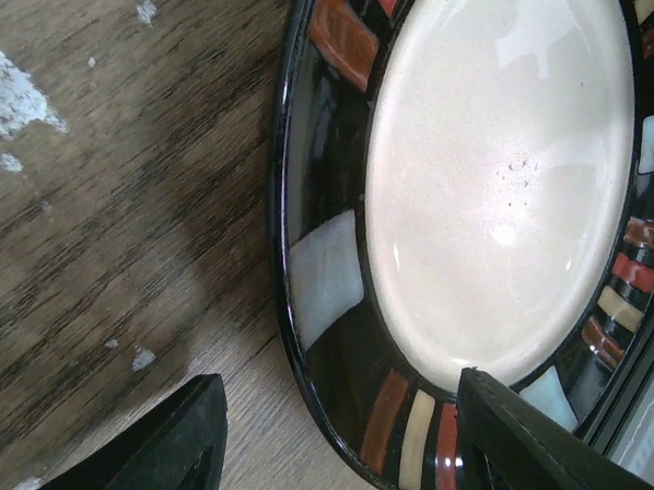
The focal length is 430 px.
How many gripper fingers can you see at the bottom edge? There are two gripper fingers visible.
How far does the camera sit from point <525, 33> in centimetres? 13.7 centimetres
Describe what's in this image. A glossy oval dish with a cream center and a black rim with colored patches sits on a worn wood-grain surface, with two black gripper fingers in the foreground.
So how far away from us is point <474, 418> in this picture in centimetres? 8.2 centimetres
delta depth point <637, 269> vs the plate located at <499, 173> in centimetres? 5.6 centimetres
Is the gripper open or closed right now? Open
Would point <32, 67> be more than 6 centimetres from the camera in this shot? Yes
